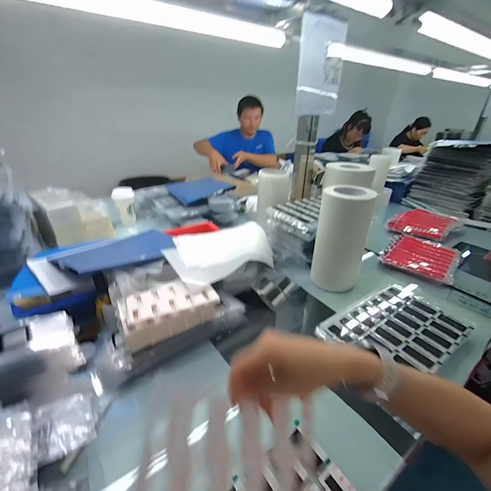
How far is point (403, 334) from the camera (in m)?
0.563
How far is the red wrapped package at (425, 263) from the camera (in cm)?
85.8
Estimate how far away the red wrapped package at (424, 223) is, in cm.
110.3
